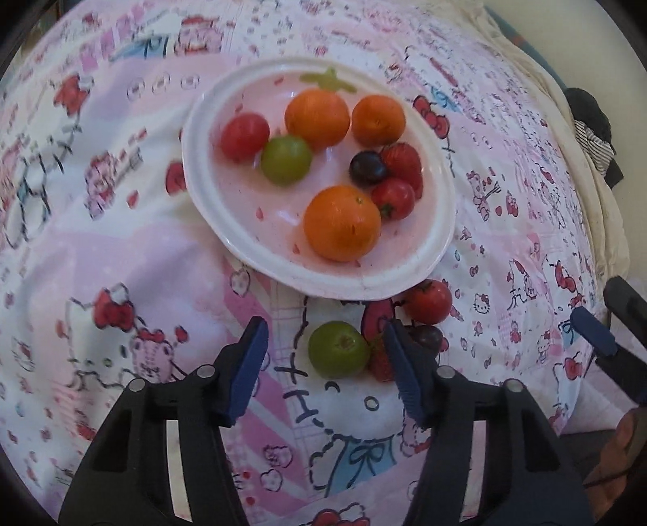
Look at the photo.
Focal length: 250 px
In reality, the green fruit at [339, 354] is 3 cm wide.
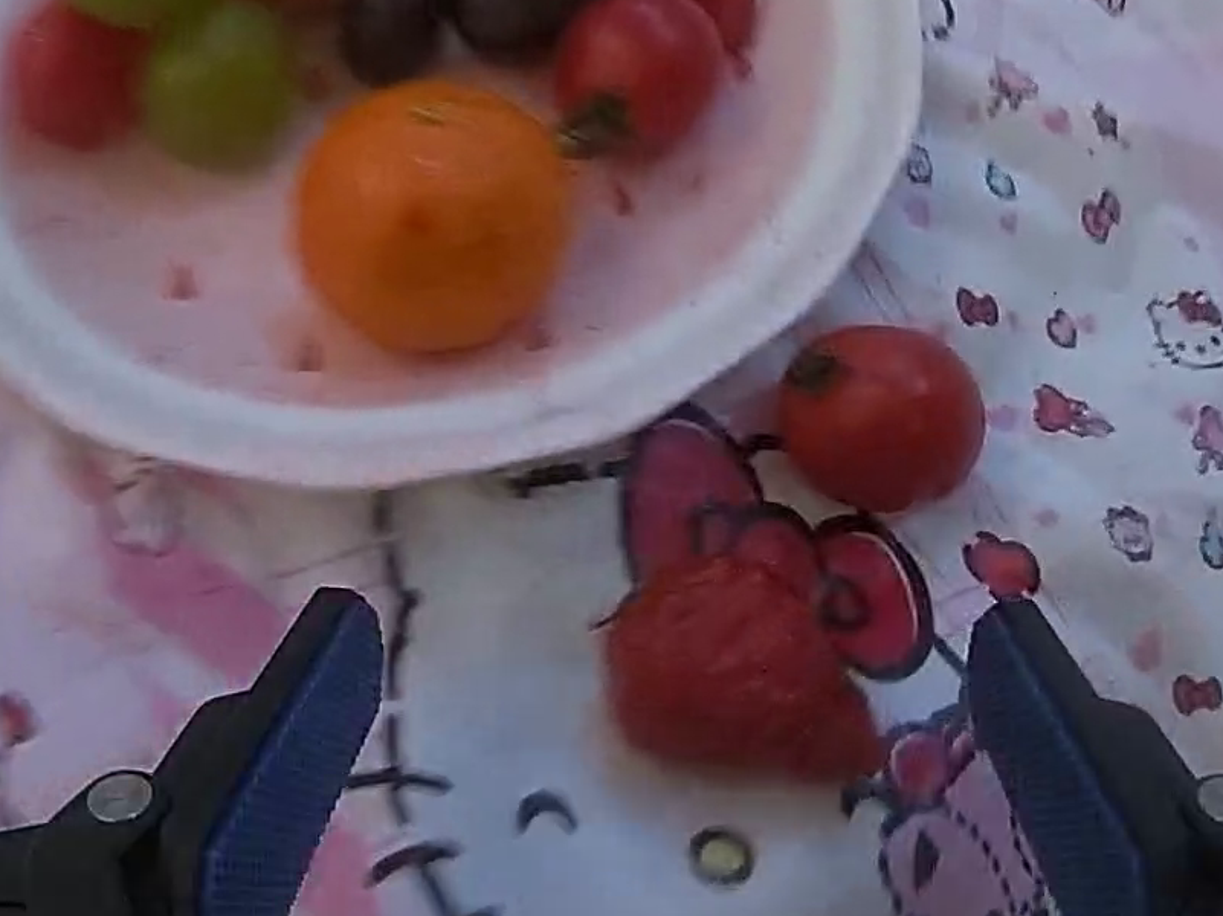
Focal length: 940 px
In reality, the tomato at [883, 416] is 3 cm wide.
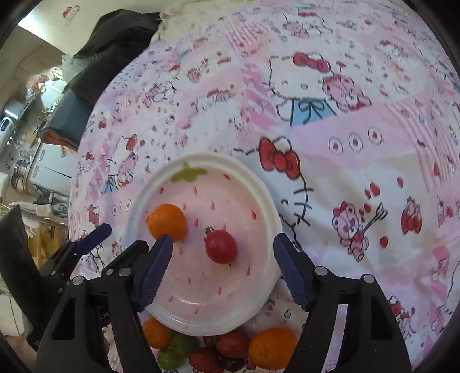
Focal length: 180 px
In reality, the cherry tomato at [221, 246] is 3 cm wide.
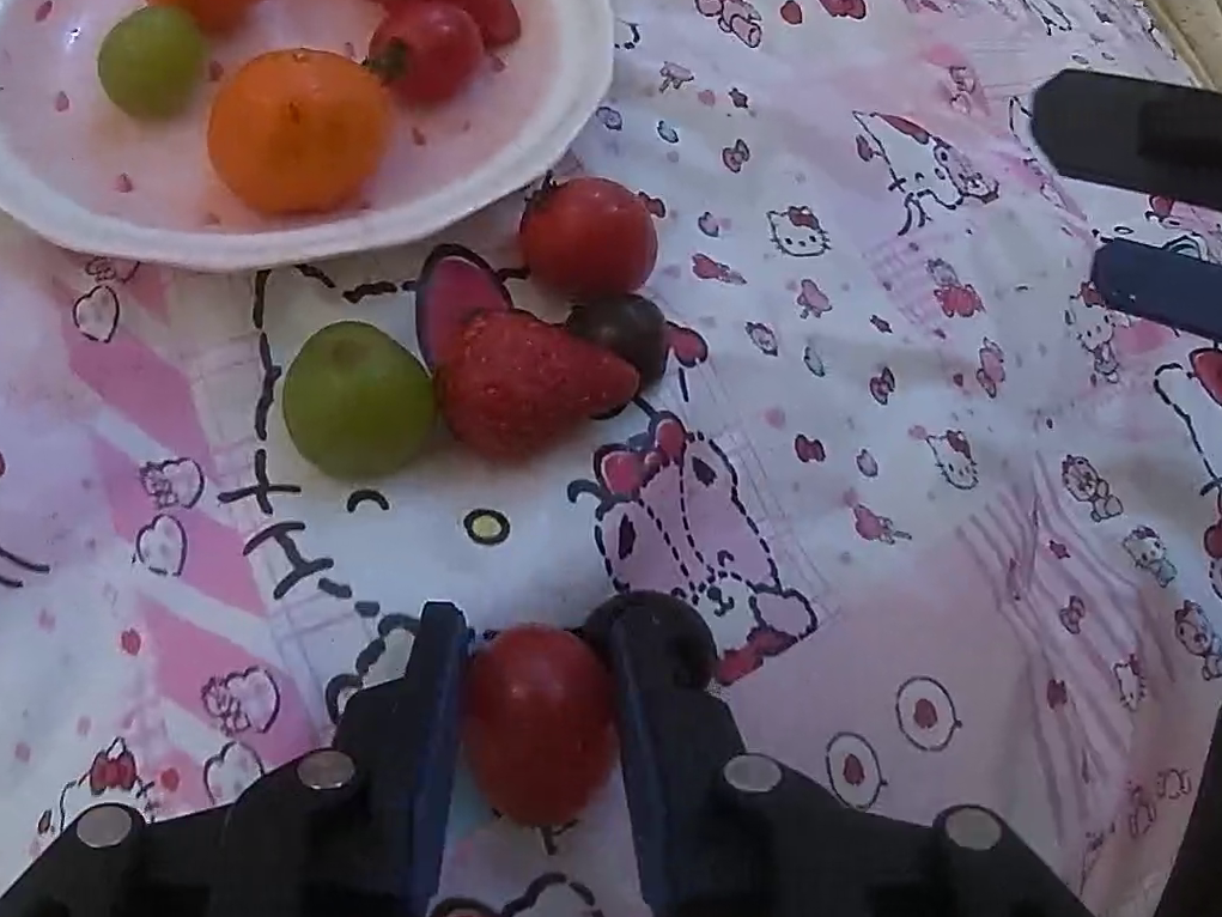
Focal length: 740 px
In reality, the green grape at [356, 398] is 3 cm wide.
